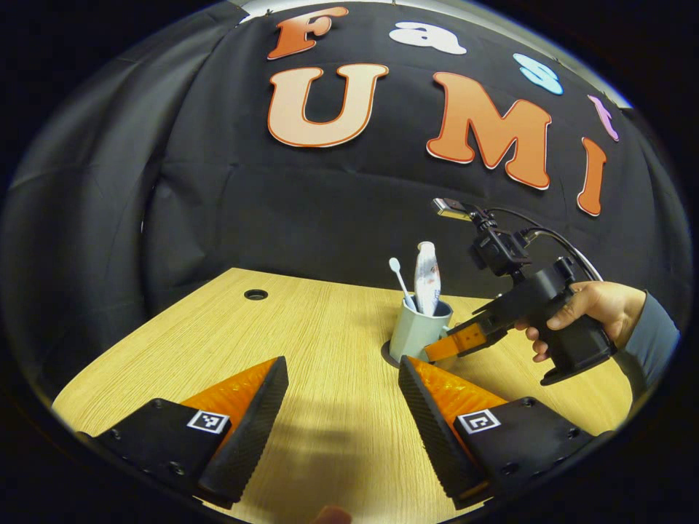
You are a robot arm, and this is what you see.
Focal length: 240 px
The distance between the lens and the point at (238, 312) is 43.1 centimeters.
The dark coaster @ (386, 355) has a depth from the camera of 35.6 centimeters.
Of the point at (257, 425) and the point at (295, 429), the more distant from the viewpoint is the point at (295, 429).
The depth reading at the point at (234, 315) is 41.8 centimeters.
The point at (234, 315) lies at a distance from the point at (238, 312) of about 1.4 centimeters.
